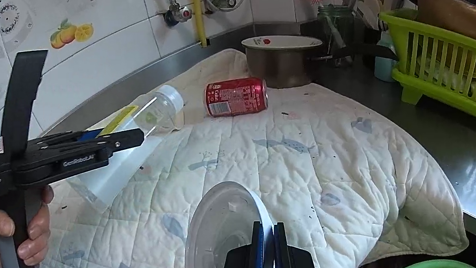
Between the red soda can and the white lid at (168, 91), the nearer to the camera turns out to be the white lid.
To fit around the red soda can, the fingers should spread 65 millimeters.
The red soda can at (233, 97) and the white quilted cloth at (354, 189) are 258 millimeters apart.
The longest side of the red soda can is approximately 114 millimeters.
